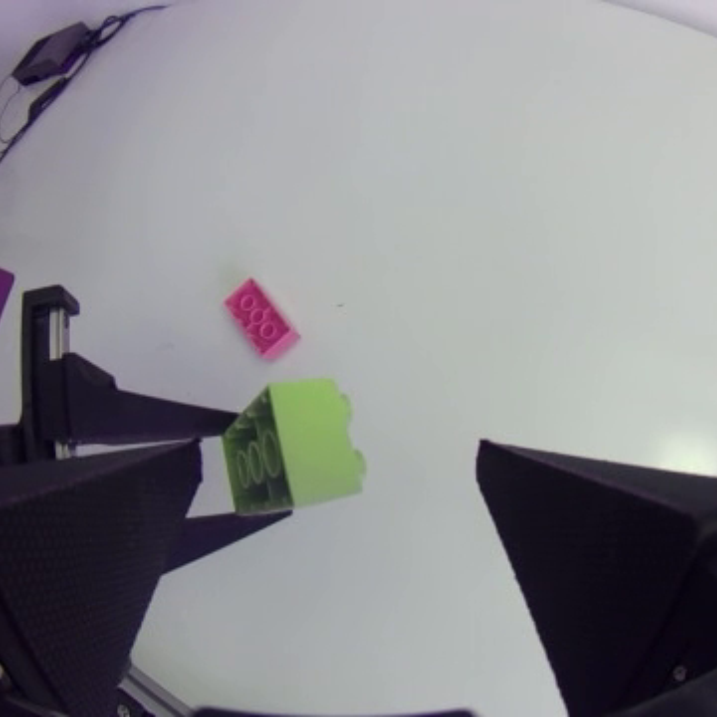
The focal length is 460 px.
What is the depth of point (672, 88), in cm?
32.1
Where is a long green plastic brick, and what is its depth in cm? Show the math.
Position in the image: (293, 461)
Edge pixels: (278, 383), (303, 504)
Apparent size = sqrt((303 - 278)**2 + (504 - 383)**2) = 124 px
Physical size ~ 3.0 cm
Distance from the camera = focal length * physical size / apparent size = 460 * 3.0 / 124 = 11.1 cm
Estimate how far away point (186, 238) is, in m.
0.430
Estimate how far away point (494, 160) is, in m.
0.355
